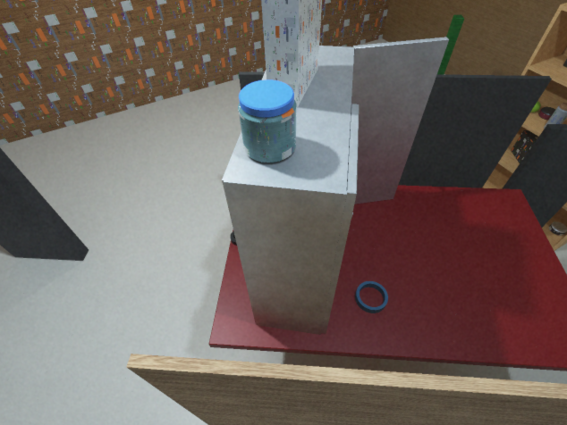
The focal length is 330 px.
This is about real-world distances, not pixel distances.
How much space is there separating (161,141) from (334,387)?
255.4 centimetres

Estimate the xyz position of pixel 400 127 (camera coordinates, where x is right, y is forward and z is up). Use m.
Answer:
(0.353, 0.991, 0.258)

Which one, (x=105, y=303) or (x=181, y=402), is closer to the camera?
(x=181, y=402)

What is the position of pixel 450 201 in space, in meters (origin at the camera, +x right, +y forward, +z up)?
(0.632, 1.243, 0.042)

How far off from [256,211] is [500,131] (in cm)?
125.6

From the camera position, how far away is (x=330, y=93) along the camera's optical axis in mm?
659

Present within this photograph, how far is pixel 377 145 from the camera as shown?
40.75 inches

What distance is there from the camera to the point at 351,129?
22.92 inches

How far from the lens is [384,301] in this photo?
97.8cm

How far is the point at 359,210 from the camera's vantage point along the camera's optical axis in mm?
1225

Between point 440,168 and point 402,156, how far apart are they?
523 millimetres

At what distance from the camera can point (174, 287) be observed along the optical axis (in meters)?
1.824

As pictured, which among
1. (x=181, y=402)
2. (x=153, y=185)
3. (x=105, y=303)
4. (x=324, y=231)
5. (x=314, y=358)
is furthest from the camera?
(x=153, y=185)

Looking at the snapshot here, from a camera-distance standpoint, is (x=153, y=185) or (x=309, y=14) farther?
(x=153, y=185)

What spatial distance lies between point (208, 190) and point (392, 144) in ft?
5.025

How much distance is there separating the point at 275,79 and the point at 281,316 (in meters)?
0.592

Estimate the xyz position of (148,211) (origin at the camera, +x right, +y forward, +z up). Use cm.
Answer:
(-89.9, 219.0, 0.9)

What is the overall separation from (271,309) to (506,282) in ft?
2.458

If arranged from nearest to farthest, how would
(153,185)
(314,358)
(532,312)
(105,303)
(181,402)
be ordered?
(181,402), (532,312), (314,358), (105,303), (153,185)

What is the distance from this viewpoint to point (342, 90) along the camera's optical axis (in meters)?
0.664

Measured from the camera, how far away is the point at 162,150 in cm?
259.2

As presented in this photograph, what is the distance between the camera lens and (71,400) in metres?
1.478

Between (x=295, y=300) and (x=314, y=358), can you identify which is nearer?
(x=295, y=300)
